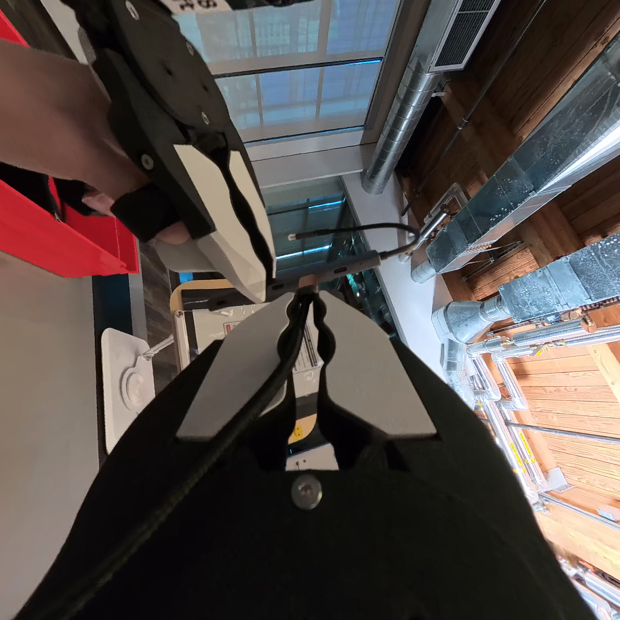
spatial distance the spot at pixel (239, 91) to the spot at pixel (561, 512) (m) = 4.906
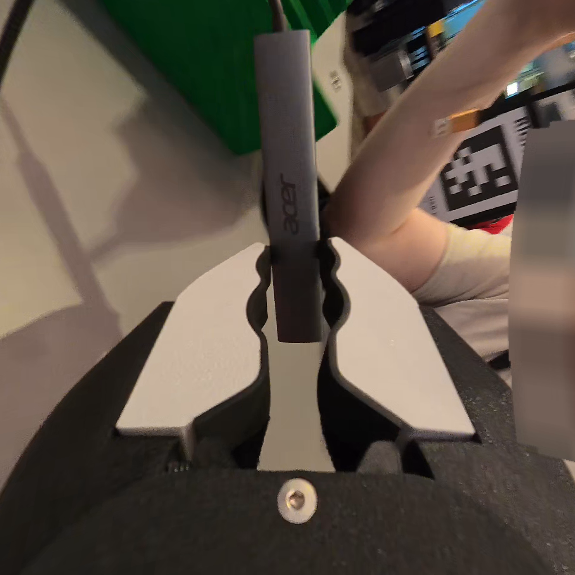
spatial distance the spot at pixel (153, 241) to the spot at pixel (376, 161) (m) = 0.207
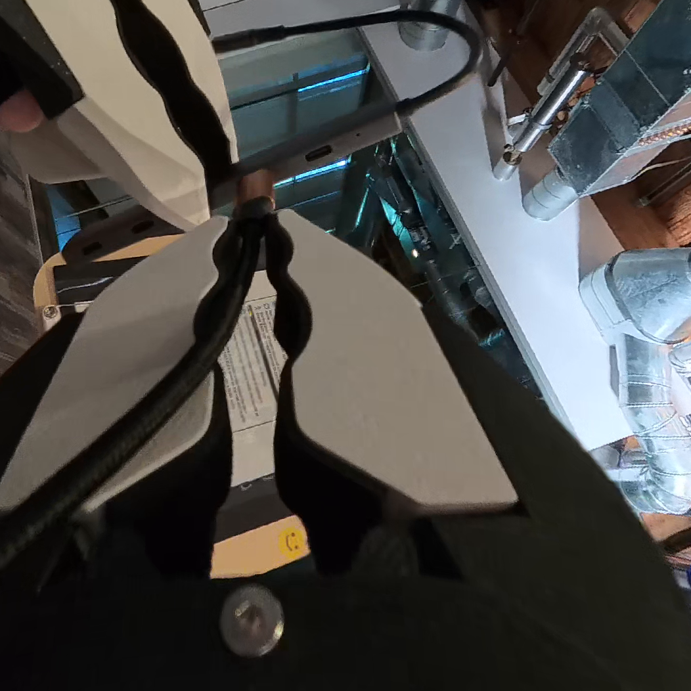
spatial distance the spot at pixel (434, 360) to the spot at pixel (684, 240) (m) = 3.642
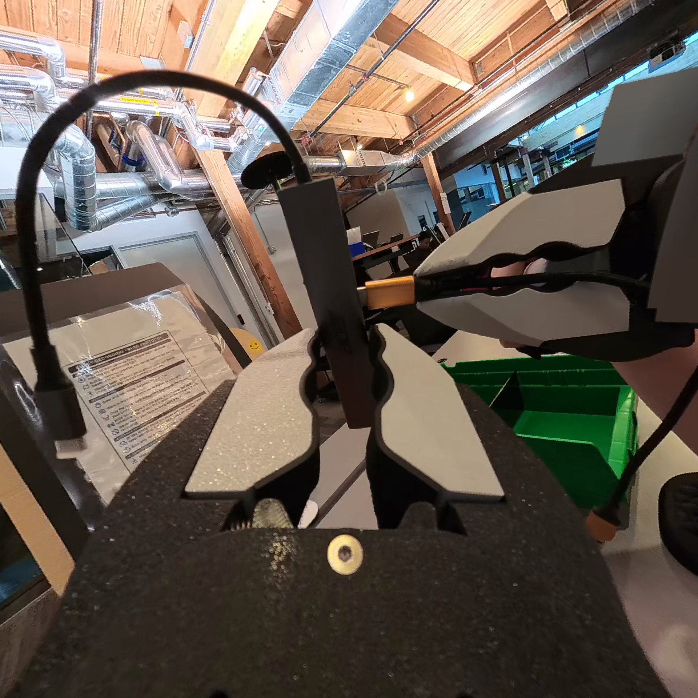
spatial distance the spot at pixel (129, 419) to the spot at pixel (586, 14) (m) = 6.582
